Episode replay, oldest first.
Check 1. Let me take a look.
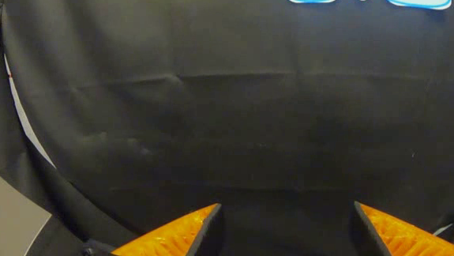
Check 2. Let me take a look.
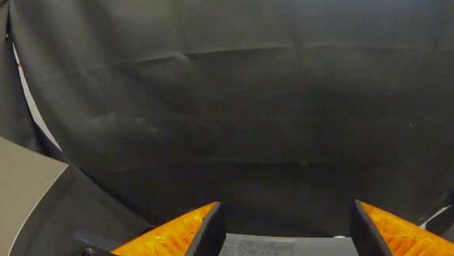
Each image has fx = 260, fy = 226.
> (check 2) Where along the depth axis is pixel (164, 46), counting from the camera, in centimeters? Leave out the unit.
65.5
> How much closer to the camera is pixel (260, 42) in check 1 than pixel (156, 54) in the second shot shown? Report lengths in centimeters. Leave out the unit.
13.4
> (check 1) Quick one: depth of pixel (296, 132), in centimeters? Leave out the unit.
62.2
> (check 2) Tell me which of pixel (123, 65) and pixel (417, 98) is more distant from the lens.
pixel (123, 65)
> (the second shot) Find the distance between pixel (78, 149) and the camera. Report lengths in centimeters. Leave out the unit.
82.0
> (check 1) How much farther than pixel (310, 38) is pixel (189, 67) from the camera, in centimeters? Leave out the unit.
12.4
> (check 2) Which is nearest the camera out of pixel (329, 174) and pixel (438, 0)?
pixel (438, 0)
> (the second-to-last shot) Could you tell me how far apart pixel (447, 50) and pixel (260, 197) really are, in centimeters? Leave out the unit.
68.3
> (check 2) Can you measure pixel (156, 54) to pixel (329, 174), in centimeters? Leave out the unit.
64.6
